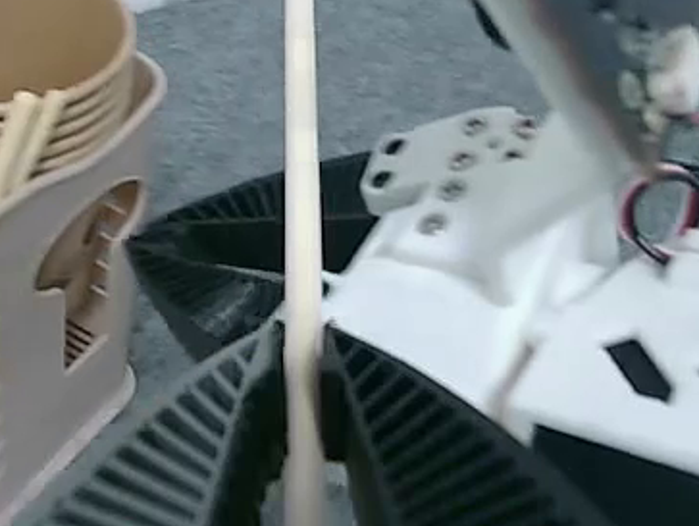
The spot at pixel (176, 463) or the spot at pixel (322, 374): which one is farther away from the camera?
The spot at pixel (322, 374).

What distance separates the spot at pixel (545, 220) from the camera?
180 millimetres.

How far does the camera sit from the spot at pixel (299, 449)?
130 millimetres.

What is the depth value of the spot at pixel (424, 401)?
110 millimetres.

